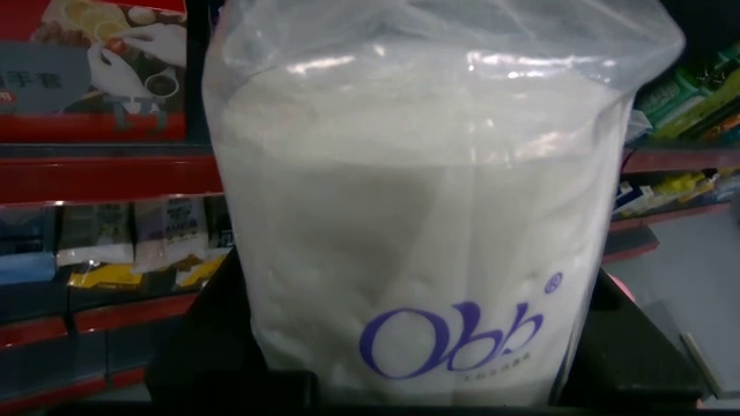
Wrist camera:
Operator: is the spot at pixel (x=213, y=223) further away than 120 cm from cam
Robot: No
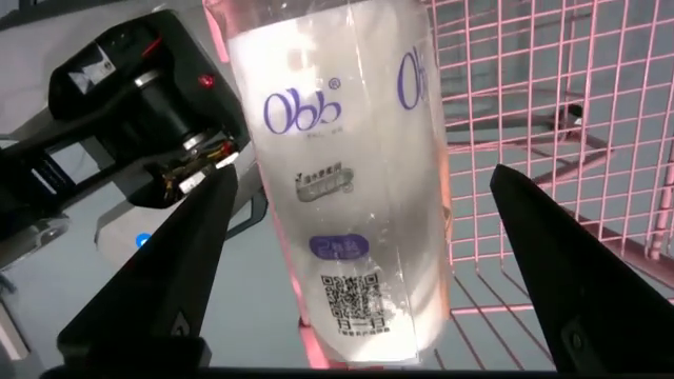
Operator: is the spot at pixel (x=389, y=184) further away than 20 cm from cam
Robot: No
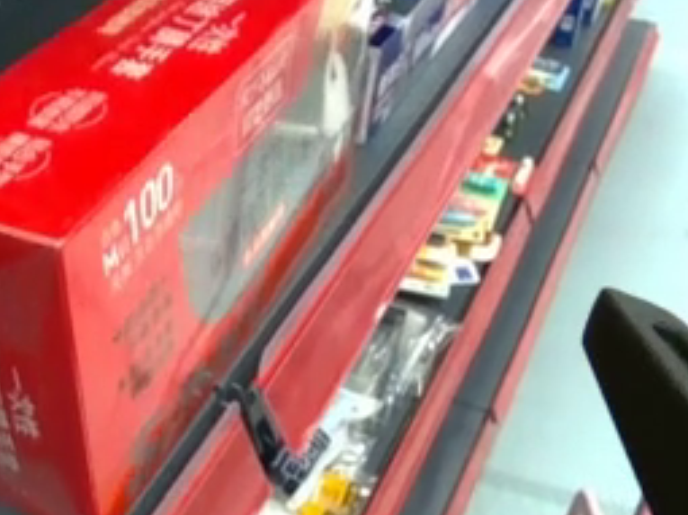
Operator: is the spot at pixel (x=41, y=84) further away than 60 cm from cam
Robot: No
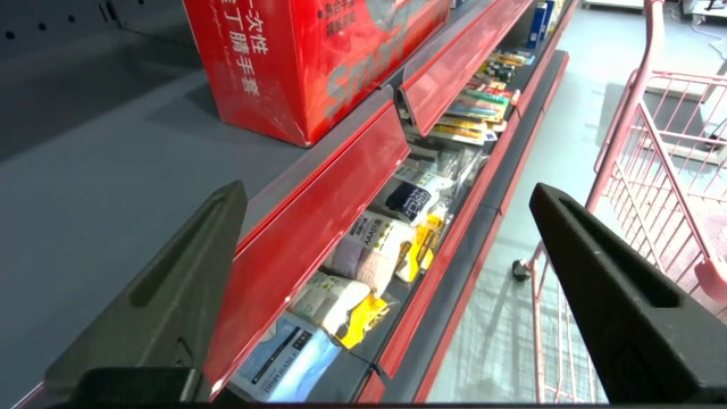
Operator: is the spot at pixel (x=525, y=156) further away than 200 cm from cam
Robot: No
